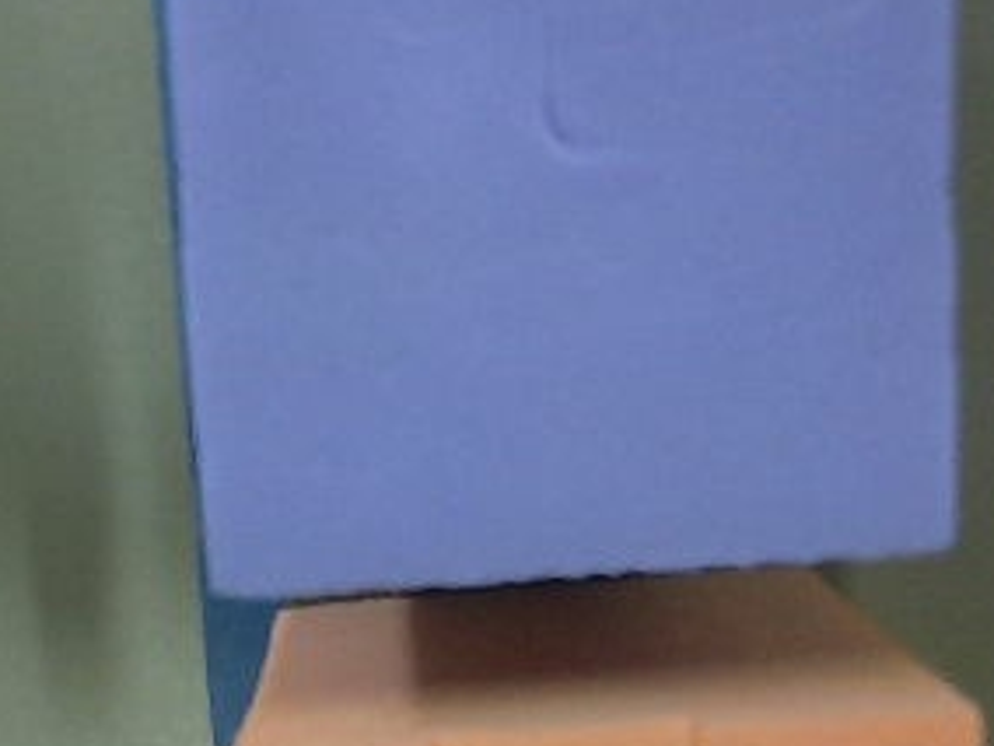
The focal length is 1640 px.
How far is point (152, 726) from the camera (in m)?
0.20
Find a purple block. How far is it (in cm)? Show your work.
Location: (565, 54)
Opposite edges: (180, 194), (949, 143)
Span in pixels = sqrt((949 - 180)**2 + (194 - 143)**2) = 771 px
Actual span ~ 5.9 cm
Distance = focal length * actual span / span in pixels = 1640 * 5.9 / 771 = 12.5 cm
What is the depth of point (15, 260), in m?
0.19
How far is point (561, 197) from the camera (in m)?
0.13
